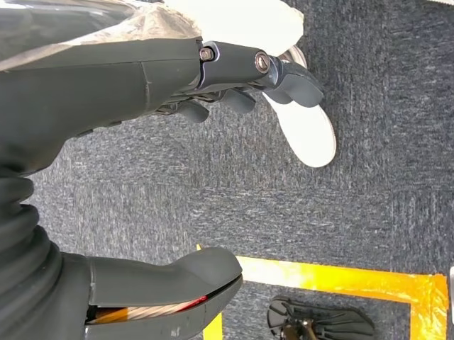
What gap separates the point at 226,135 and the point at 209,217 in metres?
0.213

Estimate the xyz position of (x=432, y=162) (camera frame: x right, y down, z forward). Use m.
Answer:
(0.391, -0.014, 0.566)

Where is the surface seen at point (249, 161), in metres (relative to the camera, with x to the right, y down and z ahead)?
(0.054, -0.019, 0.732)

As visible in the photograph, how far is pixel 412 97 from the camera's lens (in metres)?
0.577

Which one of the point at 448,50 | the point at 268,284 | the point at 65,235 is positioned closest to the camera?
the point at 448,50

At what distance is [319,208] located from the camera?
2.182 ft

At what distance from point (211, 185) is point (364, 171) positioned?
1.184ft

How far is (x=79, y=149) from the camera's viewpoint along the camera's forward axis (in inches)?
38.94

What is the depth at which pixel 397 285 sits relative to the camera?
1.970 feet

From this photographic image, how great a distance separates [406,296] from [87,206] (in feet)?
2.941

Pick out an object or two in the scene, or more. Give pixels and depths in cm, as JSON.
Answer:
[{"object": "shoe", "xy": [308, 127], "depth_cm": 62.4}]

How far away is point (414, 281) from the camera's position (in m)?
0.586

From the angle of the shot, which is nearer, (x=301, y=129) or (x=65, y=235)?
(x=301, y=129)

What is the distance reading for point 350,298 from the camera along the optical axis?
64.3cm

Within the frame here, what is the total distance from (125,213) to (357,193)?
0.641 meters

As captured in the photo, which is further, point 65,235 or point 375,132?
point 65,235

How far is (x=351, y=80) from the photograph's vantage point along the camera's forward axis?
624 millimetres

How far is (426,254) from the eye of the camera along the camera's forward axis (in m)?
0.577
